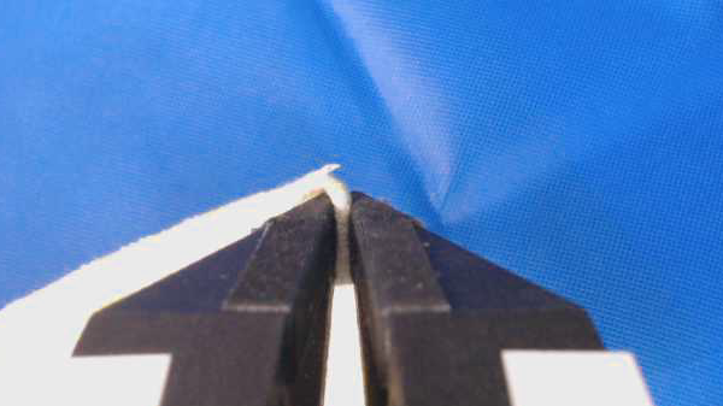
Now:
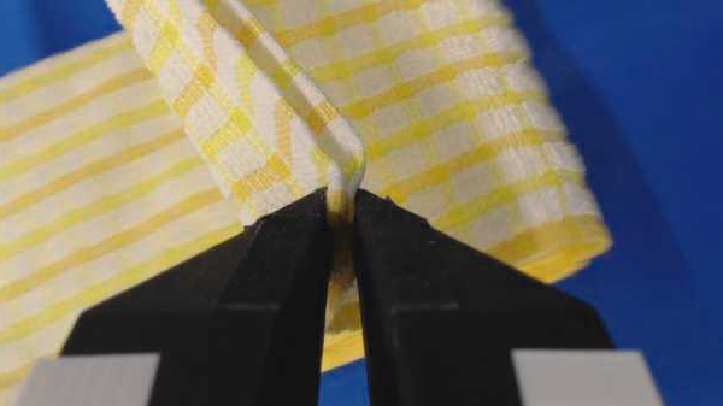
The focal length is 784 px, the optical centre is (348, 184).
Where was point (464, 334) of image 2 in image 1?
on the gripper
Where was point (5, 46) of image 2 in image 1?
out of view
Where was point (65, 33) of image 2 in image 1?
out of view
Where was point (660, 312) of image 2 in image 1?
out of view
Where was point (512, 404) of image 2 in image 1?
on the gripper
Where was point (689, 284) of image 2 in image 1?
out of view
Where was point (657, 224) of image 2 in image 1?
out of view
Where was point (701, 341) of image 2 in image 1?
out of view
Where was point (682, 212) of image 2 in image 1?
out of view
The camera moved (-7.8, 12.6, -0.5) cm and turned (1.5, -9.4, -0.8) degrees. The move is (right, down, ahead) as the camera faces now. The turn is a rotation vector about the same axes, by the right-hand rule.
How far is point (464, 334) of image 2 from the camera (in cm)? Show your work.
Match in image 1: it moves with the camera, so can't triangulate
Depth by eye ~ 8.2 cm
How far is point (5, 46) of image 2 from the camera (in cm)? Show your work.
Match in image 1: out of view, so can't triangulate
Depth by eye ~ 28.9 cm
